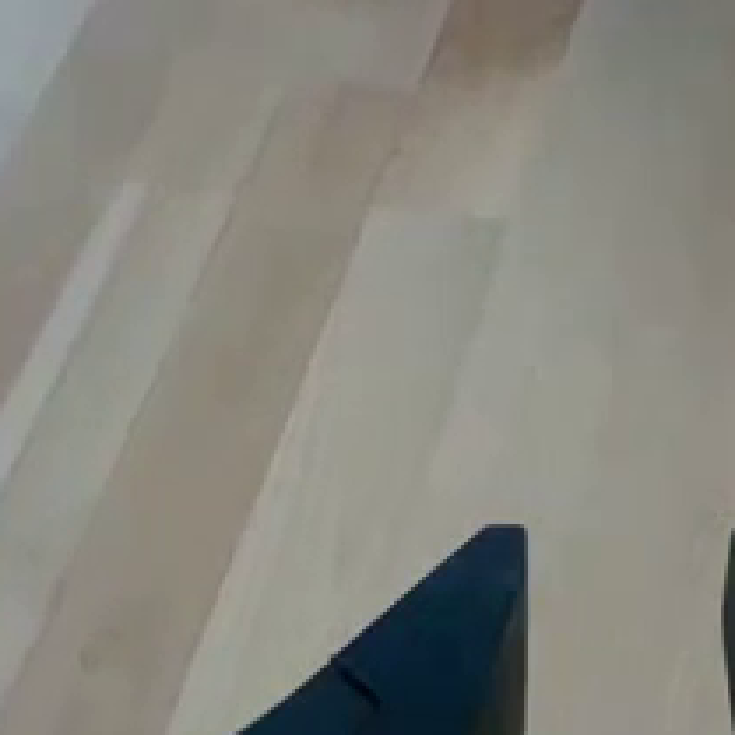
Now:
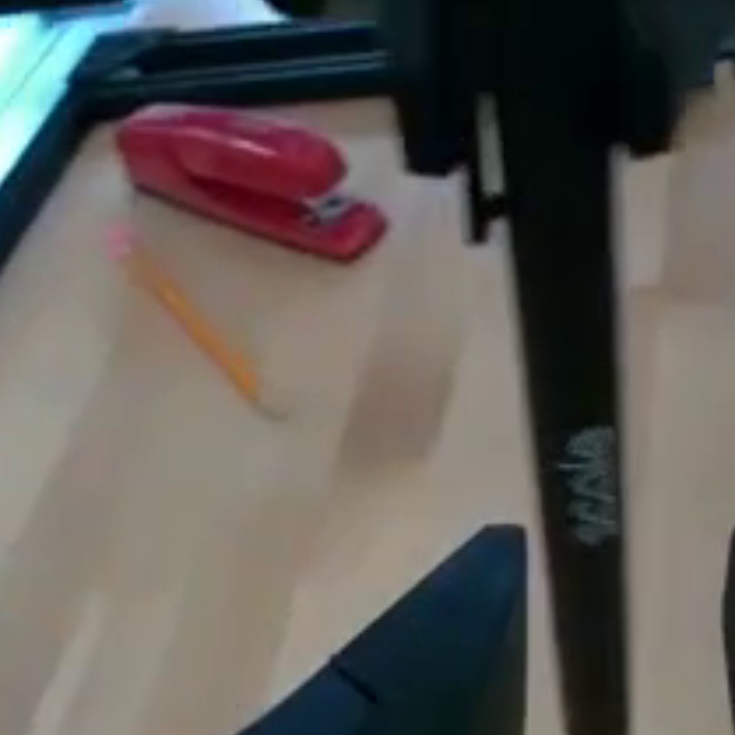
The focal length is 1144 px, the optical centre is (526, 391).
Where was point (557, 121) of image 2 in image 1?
moved
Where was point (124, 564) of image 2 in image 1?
[164, 147]
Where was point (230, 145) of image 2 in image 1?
out of view
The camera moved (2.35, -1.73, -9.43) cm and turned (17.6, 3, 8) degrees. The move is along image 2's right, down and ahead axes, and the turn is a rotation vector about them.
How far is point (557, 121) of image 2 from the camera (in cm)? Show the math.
Match in image 1: it moved, so can't triangulate
Estimated depth ≈ 9.8 cm
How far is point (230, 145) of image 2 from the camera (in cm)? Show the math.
Match in image 1: out of view, so can't triangulate
Estimated depth ≈ 61.4 cm
